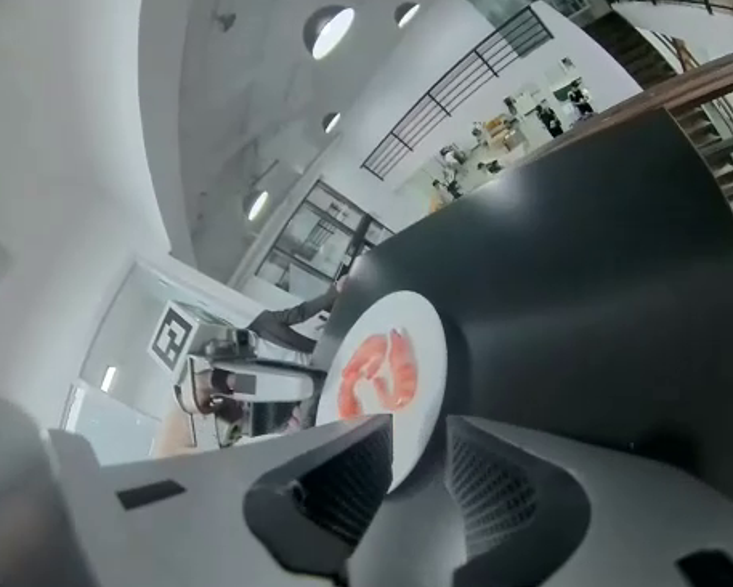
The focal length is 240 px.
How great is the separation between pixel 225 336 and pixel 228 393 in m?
0.06

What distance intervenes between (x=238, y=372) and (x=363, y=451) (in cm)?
17.4

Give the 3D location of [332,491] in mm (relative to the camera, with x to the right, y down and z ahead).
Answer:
(-13, 62, 65)

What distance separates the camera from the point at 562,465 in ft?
0.15

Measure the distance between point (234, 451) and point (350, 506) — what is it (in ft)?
0.15

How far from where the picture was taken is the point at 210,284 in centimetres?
166.5

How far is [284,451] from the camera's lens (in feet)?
0.22

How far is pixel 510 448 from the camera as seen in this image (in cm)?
6.3

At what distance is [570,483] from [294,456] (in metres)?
0.08

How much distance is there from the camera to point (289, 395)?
0.712 feet

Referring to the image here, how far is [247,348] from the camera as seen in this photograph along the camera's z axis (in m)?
0.26

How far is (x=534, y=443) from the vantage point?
0.197ft

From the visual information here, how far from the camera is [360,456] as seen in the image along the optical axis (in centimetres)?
8.1

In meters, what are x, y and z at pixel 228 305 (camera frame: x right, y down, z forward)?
(-0.984, 0.081, 1.677)

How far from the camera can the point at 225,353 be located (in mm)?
231

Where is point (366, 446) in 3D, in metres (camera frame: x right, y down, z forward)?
(-0.002, 0.059, 0.085)
